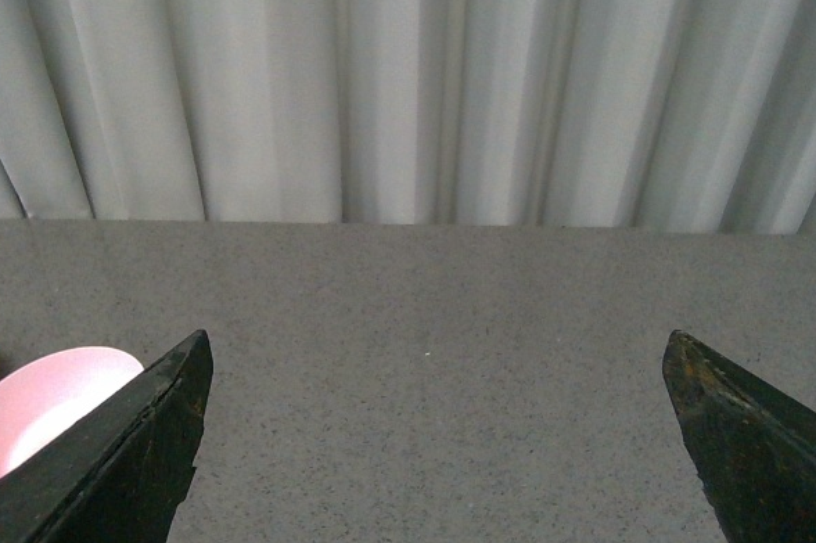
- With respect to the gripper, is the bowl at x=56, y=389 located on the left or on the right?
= left
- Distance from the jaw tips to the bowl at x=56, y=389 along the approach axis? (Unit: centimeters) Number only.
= 23.0
